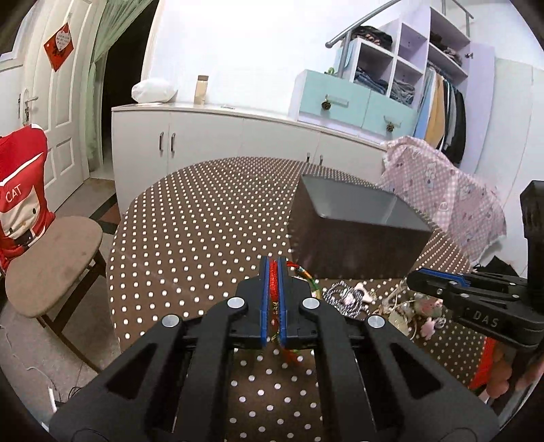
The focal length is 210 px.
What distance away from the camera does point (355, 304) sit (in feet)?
0.522

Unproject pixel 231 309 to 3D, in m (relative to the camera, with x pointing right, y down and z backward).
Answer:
(-0.016, 0.037, -0.072)

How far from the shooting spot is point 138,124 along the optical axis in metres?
0.855

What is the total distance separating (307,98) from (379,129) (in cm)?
45.4

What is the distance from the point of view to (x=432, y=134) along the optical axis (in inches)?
36.90

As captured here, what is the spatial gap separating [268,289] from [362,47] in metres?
1.334

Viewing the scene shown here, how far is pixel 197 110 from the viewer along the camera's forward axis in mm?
865

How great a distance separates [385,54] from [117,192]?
181.3 cm

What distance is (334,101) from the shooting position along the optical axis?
95.7 cm

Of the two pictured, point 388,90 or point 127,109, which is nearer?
point 127,109

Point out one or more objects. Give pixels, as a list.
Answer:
- red cord bracelet [274, 286]
- red cover [20, 197]

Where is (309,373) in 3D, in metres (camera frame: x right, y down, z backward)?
(0.023, 0.106, -0.105)

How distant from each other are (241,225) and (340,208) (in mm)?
116

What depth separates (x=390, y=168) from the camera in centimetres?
100.0

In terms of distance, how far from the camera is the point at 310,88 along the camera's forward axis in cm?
91.9

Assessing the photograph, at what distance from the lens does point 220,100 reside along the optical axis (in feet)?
4.099

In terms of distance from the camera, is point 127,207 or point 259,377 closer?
point 259,377

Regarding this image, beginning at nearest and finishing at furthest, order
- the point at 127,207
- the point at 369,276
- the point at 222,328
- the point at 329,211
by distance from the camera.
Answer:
the point at 222,328
the point at 329,211
the point at 369,276
the point at 127,207
